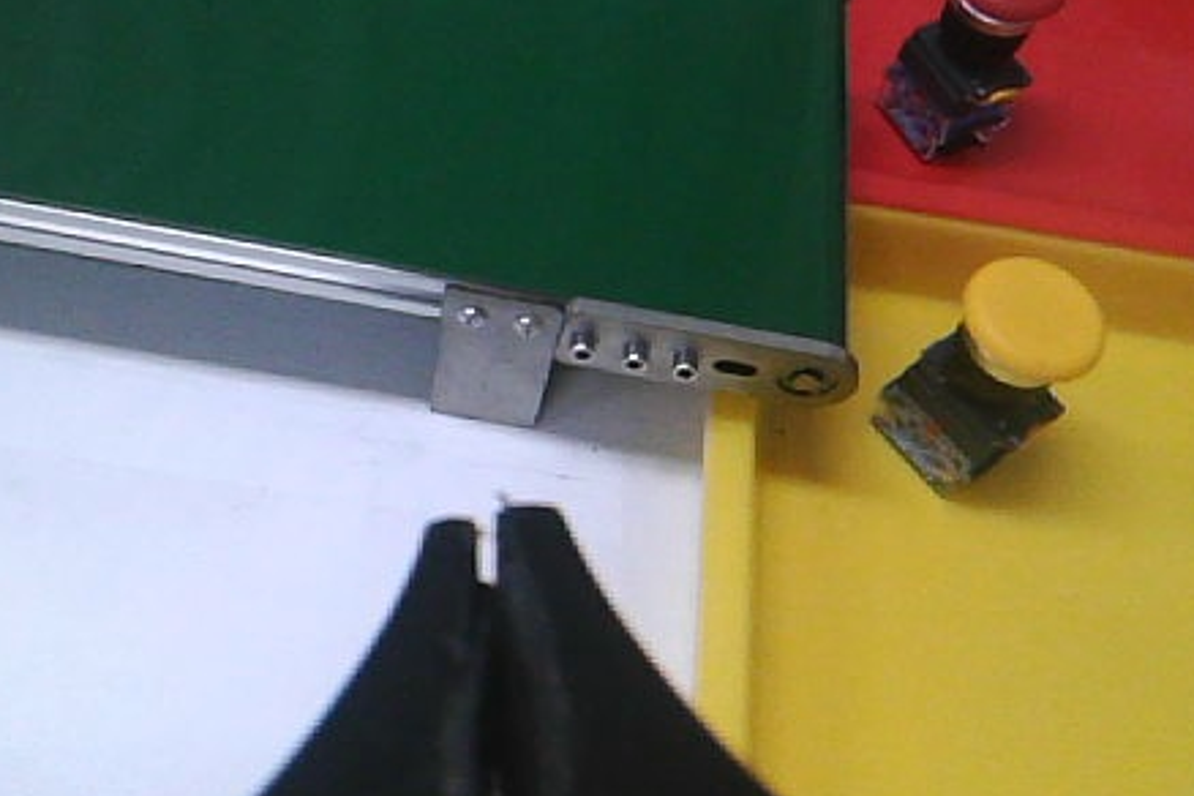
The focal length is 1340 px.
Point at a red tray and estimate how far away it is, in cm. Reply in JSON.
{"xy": [1189, 118], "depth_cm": 51.1}
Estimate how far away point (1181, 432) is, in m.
0.432
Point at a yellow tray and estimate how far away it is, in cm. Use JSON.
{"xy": [1064, 693], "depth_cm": 37.9}
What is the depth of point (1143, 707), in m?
0.379
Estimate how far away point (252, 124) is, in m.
0.383
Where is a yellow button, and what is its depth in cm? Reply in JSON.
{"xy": [1031, 323], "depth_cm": 35.9}
